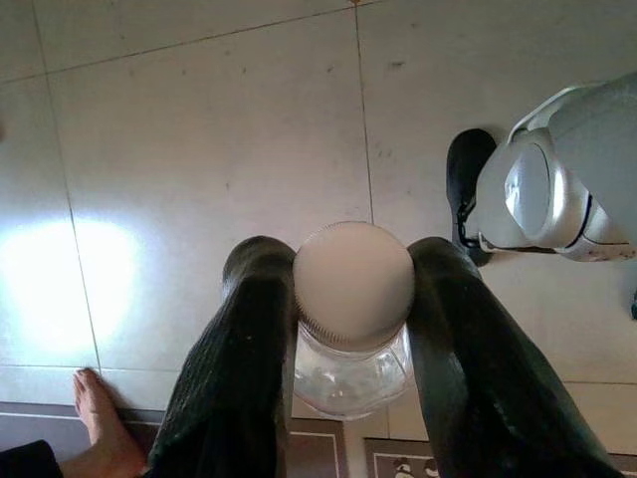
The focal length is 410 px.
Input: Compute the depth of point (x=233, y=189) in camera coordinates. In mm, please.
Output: Point (x=233, y=189) sits about 658mm away.
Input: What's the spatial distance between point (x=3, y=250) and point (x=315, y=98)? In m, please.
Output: Close to 0.699m.
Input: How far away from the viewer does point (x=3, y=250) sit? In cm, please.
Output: Looks like 80.8cm.
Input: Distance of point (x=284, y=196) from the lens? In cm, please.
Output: About 64.4cm.
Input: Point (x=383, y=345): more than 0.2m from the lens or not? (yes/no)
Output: No.
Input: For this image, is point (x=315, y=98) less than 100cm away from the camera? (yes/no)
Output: Yes.
